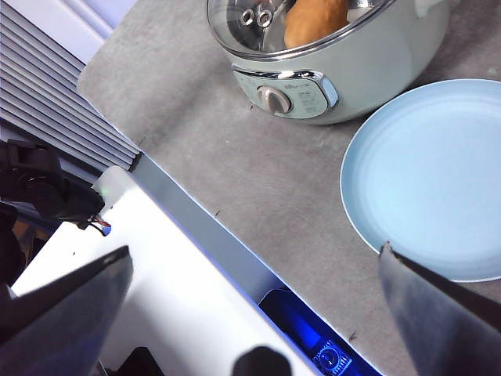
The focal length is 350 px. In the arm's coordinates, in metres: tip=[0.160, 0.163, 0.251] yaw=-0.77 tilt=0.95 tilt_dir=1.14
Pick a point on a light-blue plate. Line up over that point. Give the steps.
Light-blue plate: pixel (419, 179)
Where the gripper would land: (363, 330)
Gap right in the picture ~ 0.075 m
Gap up in the picture ~ 0.135 m
Picture right, in the arm's axes = (cos(yaw), sin(yaw)) = (cos(-0.77), sin(-0.77)) = (0.718, -0.696)
Picture up, in the arm's axes = (-sin(yaw), cos(yaw)) = (0.696, 0.718)
Move = gap right * picture right + gap up * picture up = 0.075 * (0.718, -0.696) + 0.135 * (0.696, 0.718) = (0.148, 0.045) m
Goal = tip + move = (0.160, 0.163) + (0.148, 0.045) = (0.308, 0.208) m
Length of the move = sqrt(0.148**2 + 0.045**2) = 0.155 m
Already lined up (within 0.02 m)? 0.155 >= 0.02, so no
